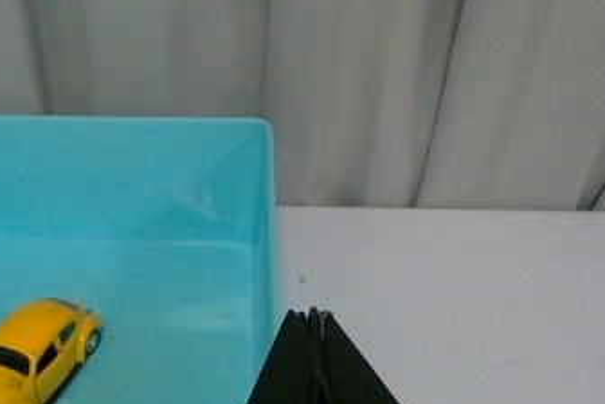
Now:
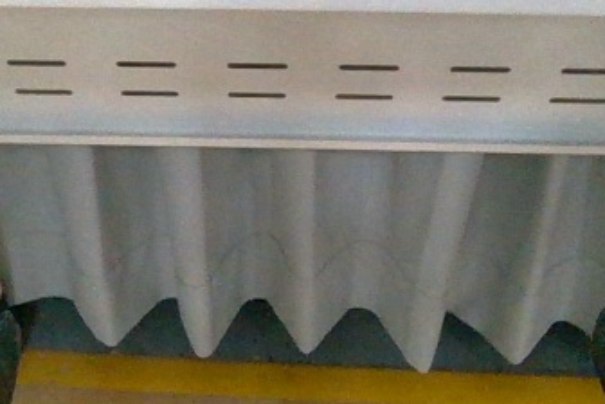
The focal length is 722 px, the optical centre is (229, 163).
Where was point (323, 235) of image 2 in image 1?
hidden
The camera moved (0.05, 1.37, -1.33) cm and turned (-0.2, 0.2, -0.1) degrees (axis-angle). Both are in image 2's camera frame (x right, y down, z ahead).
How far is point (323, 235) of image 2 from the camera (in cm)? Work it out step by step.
In image 1: hidden, so can't triangulate
Depth by eye ≈ 74.9 cm
